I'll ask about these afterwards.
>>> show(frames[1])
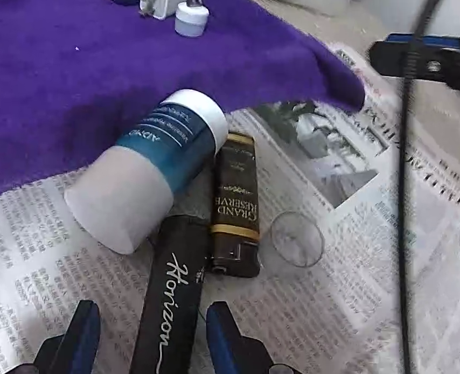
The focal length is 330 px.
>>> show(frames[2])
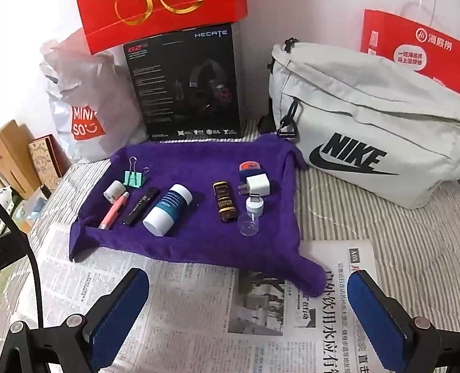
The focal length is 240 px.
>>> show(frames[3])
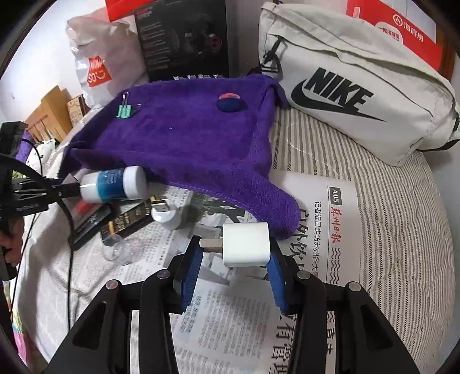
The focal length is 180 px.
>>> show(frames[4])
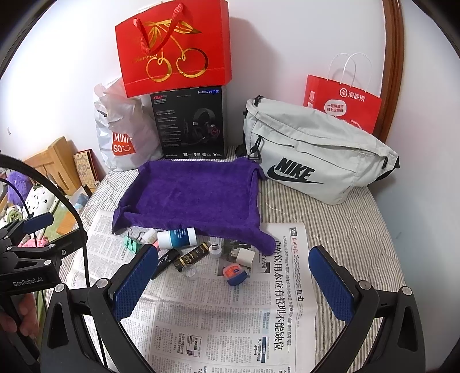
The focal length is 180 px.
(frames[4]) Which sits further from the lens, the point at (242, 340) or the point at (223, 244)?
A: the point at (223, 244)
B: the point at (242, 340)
A: the point at (223, 244)
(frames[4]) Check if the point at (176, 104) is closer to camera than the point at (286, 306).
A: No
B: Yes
A: No
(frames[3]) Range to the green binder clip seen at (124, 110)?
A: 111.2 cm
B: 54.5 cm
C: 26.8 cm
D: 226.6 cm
C: 26.8 cm
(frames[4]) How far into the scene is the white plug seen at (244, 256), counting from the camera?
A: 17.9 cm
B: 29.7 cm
B: 29.7 cm
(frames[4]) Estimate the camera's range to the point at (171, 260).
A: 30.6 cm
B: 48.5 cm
A: 30.6 cm
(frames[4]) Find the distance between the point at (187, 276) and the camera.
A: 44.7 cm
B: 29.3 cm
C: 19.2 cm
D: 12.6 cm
B: 29.3 cm
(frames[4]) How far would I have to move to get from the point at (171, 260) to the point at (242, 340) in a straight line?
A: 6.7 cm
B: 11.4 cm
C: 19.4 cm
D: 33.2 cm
C: 19.4 cm
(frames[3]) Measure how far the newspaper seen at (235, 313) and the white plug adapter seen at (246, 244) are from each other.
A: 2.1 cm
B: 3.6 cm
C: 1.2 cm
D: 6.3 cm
D: 6.3 cm
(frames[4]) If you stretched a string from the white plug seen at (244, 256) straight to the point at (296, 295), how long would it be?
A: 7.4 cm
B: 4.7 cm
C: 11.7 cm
C: 11.7 cm
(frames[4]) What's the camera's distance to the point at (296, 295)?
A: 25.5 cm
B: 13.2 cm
A: 25.5 cm
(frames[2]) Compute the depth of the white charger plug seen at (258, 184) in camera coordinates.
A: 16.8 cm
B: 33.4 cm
B: 33.4 cm
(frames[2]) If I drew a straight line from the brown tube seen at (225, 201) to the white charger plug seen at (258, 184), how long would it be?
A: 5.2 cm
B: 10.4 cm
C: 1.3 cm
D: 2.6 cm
A: 5.2 cm
